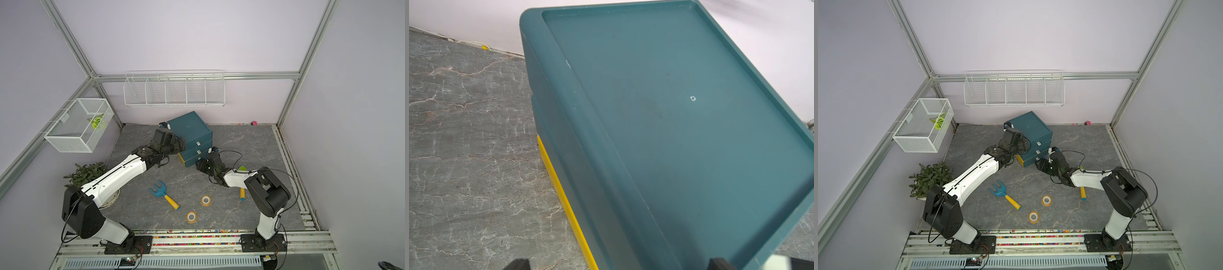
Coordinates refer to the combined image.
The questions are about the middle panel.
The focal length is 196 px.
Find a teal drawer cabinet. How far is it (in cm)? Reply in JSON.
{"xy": [666, 122], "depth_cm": 13.3}
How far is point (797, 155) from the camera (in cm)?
15.5
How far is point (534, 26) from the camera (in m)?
0.126
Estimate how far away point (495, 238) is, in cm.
27.0
